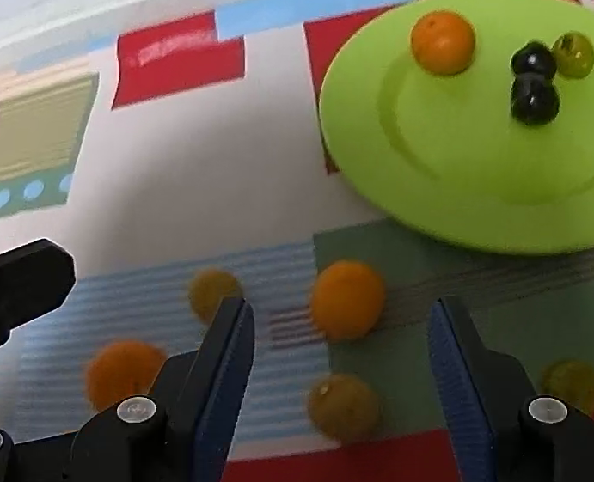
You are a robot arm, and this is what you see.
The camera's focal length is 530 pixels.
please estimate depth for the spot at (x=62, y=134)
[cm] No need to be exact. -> 37
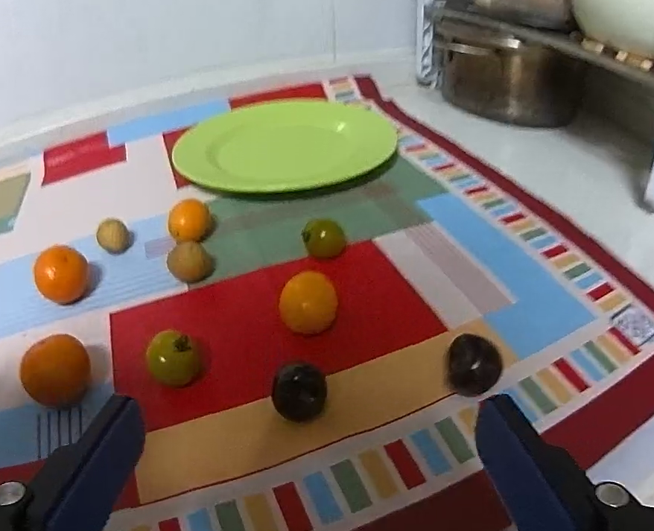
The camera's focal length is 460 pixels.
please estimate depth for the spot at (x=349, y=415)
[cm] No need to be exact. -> 21
